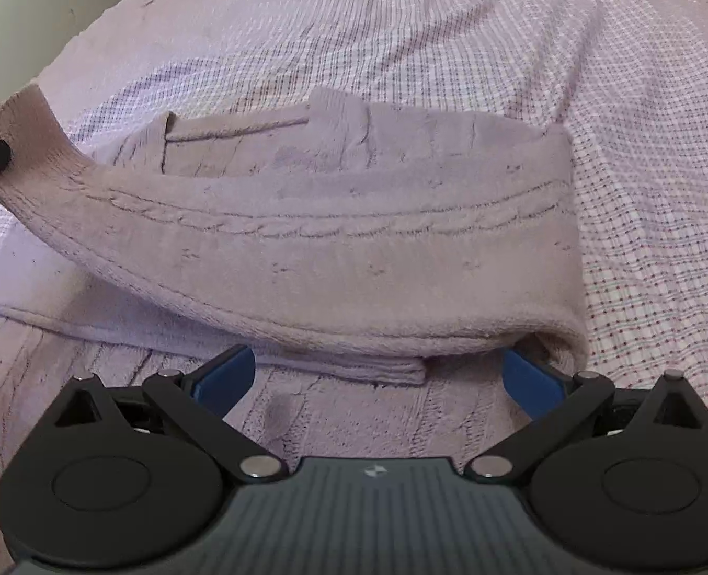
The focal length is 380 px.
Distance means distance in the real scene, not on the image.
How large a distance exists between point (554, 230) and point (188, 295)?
0.176m

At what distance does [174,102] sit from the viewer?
1.144 ft

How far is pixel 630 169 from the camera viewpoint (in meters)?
0.203

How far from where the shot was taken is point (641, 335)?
15.1 centimetres

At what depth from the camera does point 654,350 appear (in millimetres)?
146

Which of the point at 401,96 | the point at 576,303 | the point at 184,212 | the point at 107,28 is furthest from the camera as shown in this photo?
the point at 107,28

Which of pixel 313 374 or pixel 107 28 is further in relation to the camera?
pixel 107 28

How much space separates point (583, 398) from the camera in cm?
7.6

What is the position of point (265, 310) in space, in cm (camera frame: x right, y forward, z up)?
(-3.9, 16.9, -1.0)

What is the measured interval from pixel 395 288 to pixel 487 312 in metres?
0.043

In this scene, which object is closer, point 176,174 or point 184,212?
point 184,212

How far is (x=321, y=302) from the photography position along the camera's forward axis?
0.570 feet

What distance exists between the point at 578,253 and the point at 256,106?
0.928 feet

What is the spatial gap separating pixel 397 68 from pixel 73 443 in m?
0.342

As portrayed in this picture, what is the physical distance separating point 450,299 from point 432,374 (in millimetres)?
34

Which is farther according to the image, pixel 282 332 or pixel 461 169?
pixel 461 169

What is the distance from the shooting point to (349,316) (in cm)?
16.6

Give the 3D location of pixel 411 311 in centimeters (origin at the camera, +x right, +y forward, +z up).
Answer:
(2.4, 15.9, -1.0)

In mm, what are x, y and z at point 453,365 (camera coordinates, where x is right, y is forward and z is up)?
(43, 162, -34)

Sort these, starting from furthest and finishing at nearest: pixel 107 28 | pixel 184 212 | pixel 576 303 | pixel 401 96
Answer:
pixel 107 28 → pixel 401 96 → pixel 184 212 → pixel 576 303

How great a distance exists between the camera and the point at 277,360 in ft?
0.571

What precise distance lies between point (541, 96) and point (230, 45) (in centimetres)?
37.5

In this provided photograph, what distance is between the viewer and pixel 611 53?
258 mm
